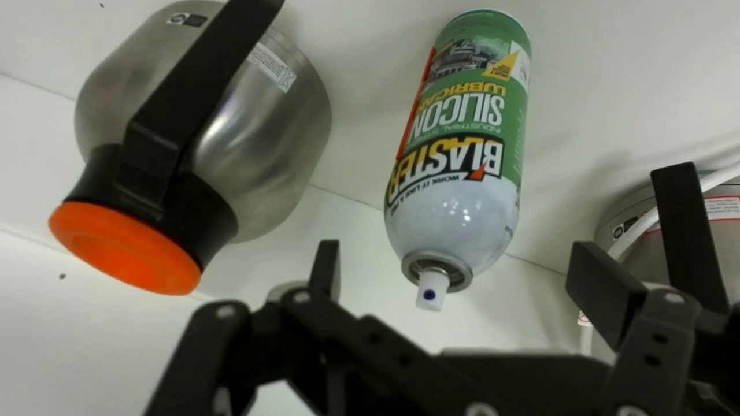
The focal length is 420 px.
Question: Checking: how far is the surface at (172, 292) from my camera right now? In cm, please. Just the number.
Answer: 28.9

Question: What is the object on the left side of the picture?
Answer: It is a rounded metal coffee pot with a black handle and an orange rim.

Question: Pick the farther one: the surface at (318, 152) or the orange-lidded pot seen at (231, 156).
Answer: surface at (318, 152)

Question: Tell me how far into the scene the surface at (88, 122) sits, measured from the camera. In cm, please. Just the number.
Answer: 26.4

Question: What's the depth to the surface at (615, 138)? In cm, please. Just the number.
Answer: 32.5

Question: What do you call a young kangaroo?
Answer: A joey

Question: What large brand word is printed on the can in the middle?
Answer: The word "BLASTER" is printed on it.

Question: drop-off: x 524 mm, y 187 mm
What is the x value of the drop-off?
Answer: 524 mm

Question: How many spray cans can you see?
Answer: There is one spray can.

